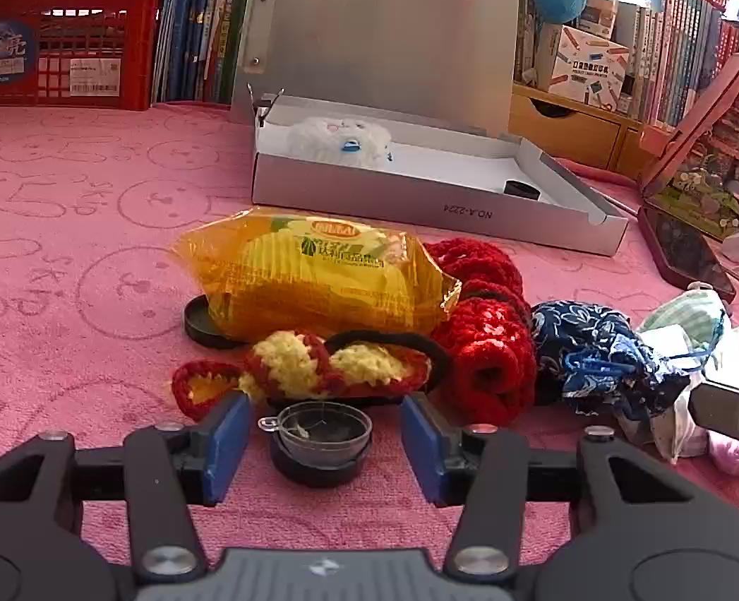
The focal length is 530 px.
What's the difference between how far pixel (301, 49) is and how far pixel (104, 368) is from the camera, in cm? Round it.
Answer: 34 centimetres
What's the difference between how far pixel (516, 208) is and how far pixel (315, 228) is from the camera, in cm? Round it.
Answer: 17 centimetres
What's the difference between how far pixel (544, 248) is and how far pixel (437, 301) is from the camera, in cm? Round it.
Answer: 19 centimetres
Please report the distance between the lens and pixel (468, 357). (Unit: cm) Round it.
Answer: 19 centimetres
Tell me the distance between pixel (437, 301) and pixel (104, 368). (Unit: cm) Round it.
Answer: 13 centimetres
